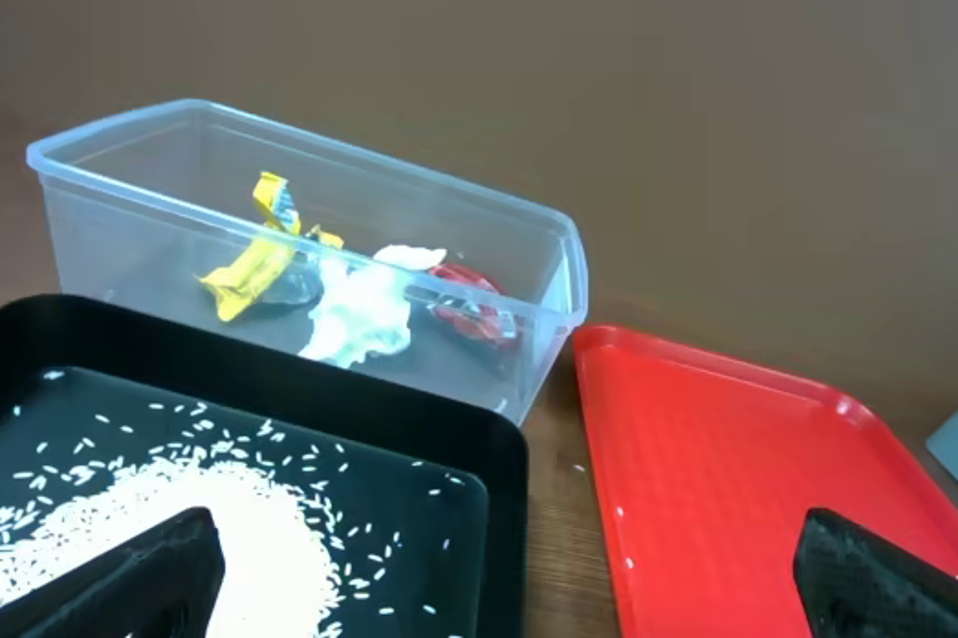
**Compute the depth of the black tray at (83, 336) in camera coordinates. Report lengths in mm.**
310

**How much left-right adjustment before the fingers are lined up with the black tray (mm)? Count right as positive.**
-226

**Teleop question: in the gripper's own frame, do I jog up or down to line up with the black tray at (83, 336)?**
down

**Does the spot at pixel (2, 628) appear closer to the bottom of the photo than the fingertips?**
yes

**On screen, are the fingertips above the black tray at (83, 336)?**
no

